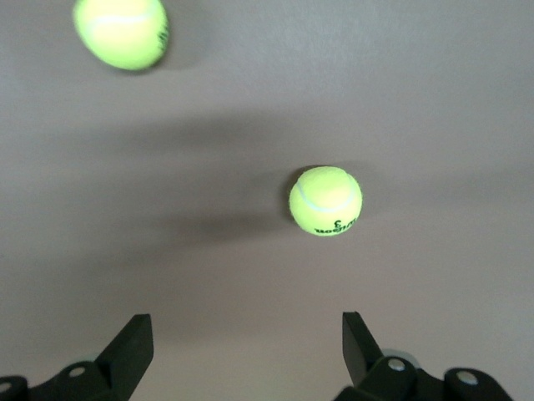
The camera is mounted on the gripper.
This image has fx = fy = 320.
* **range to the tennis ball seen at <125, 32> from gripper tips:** 22.2cm.
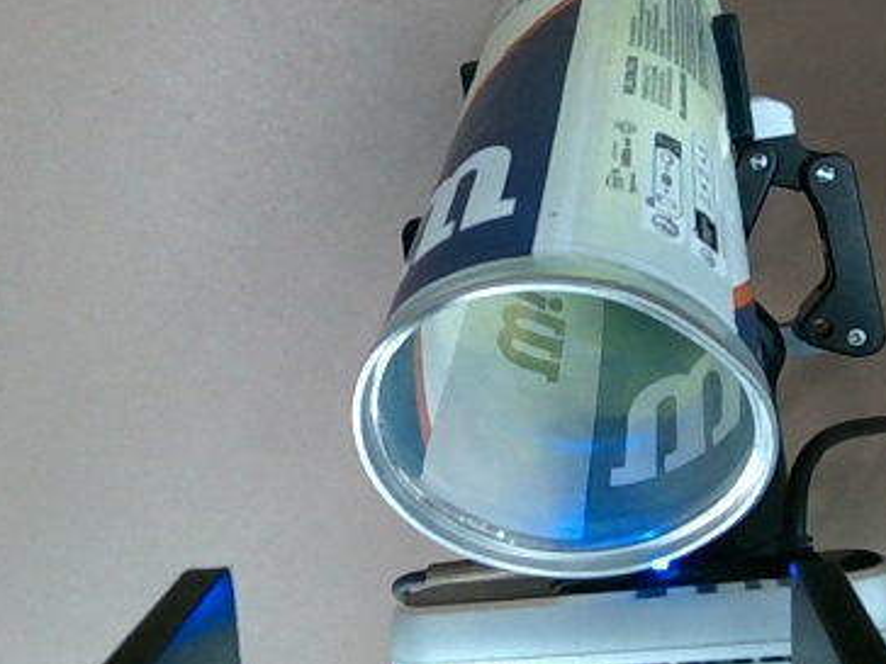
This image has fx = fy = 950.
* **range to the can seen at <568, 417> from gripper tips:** 4.8cm.
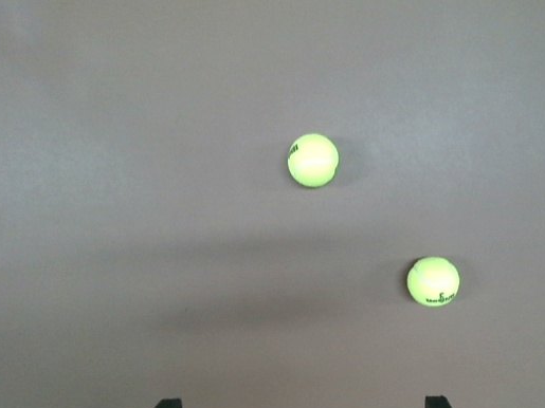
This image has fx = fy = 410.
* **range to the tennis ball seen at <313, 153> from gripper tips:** 39.9cm.
